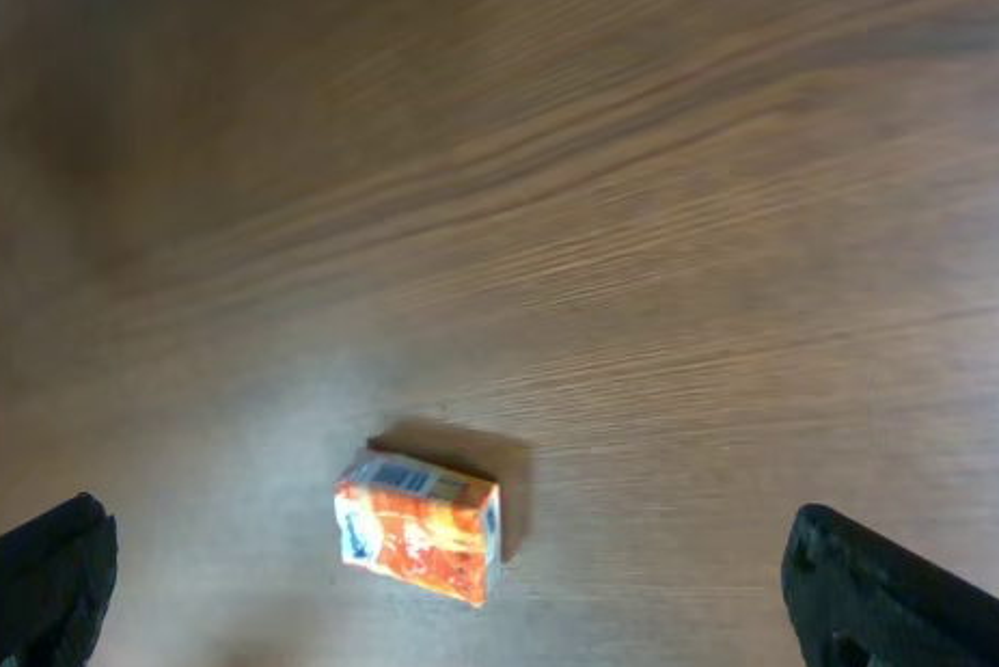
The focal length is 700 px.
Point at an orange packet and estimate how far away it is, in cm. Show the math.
Pixel: (417, 510)
Endpoints: (402, 580), (435, 466)
Apparent span = √((435 − 402)² + (580 − 466)²) = 119 px
Actual span ≈ 5.4 cm
Distance from the camera = focal length × actual span / apparent span = 700 × 5.4 / 119 = 31.8 cm
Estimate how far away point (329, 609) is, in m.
0.40
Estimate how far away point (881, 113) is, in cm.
19.4
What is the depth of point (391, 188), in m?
0.28
